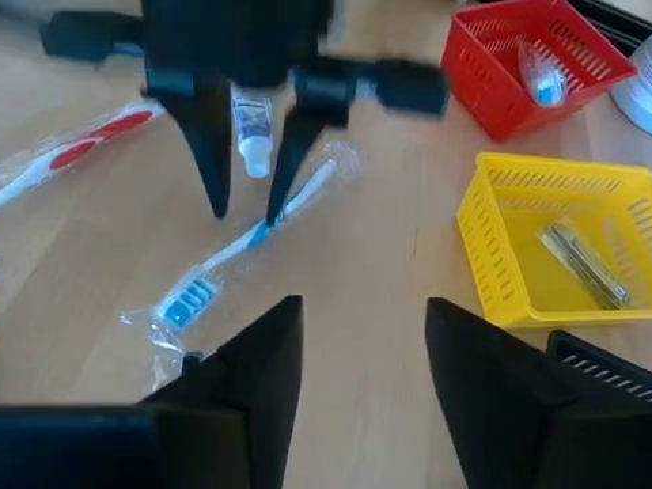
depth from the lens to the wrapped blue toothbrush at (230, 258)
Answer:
I'd estimate 26.8 cm.
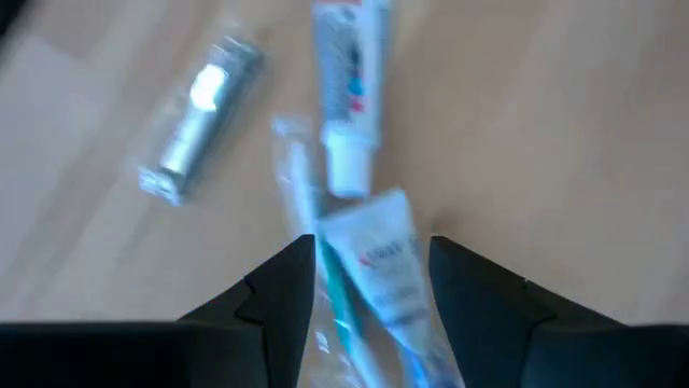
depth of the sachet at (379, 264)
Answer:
I'd estimate 13.4 cm.
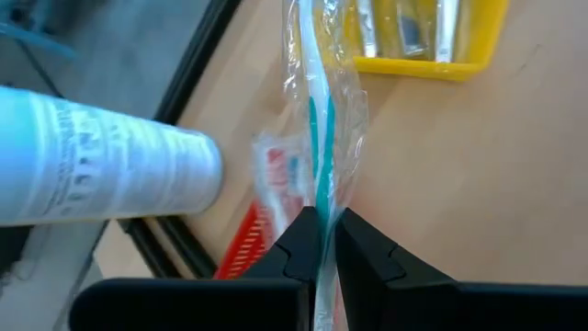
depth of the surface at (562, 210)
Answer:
I'd estimate 20.4 cm.
